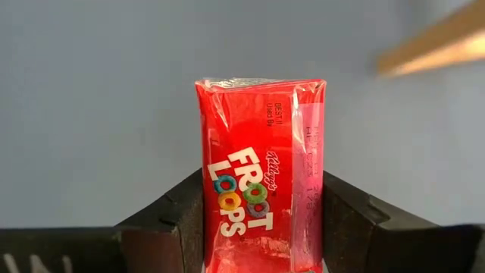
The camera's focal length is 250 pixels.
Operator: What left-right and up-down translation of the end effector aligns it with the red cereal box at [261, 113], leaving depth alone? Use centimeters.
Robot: Left 0.4 cm; up 3.6 cm.
